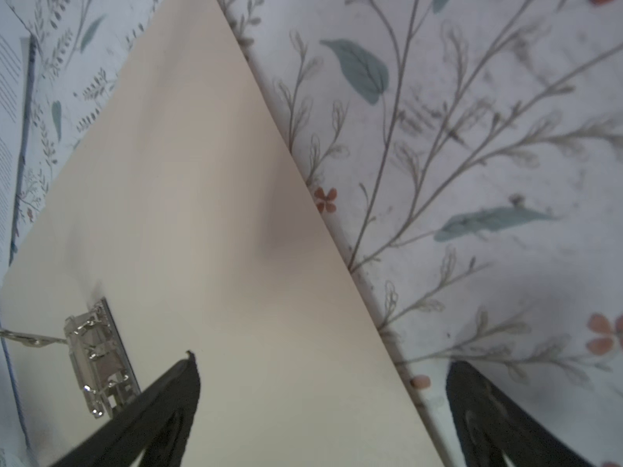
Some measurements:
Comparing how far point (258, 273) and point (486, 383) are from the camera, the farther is point (258, 273).
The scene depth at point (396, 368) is 10.6 cm.
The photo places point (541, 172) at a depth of 7.6 cm.
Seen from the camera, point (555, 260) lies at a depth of 7.7 cm.
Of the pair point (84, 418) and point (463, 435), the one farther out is point (84, 418).
